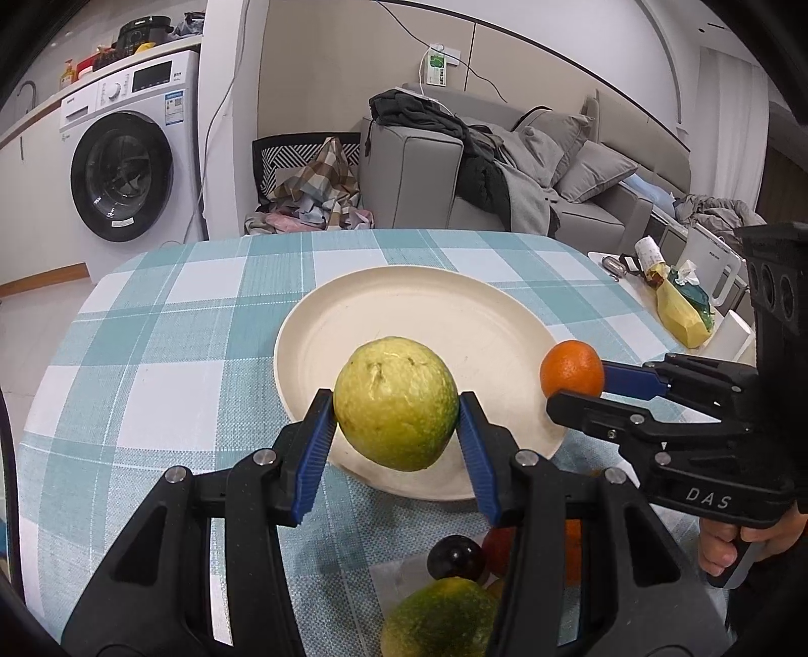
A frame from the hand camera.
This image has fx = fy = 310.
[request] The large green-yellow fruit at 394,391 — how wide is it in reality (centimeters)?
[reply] 4.5
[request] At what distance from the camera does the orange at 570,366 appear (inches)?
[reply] 5.4
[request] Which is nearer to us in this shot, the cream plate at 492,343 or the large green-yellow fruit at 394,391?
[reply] large green-yellow fruit
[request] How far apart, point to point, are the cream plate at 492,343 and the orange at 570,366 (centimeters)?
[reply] 10.0
